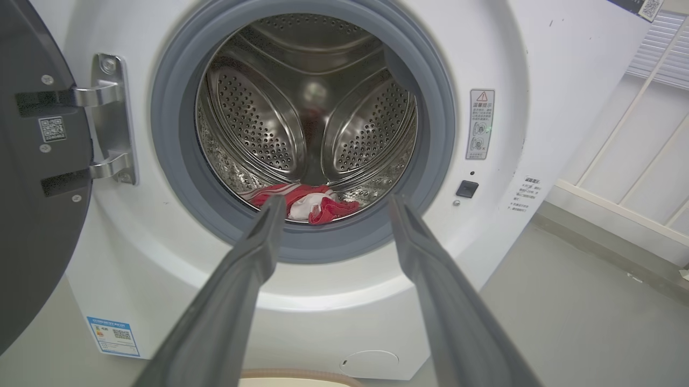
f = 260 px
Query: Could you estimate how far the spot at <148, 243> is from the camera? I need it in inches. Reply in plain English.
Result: Around 13.7 inches.
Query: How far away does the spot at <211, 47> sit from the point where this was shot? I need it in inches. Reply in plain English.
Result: 9.9 inches or so.
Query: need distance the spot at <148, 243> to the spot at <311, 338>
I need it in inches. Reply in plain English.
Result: About 11.7 inches.
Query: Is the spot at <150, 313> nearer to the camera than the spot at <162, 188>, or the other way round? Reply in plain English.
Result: It looks like the spot at <162, 188> is nearer.
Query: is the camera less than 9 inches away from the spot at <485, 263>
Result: No
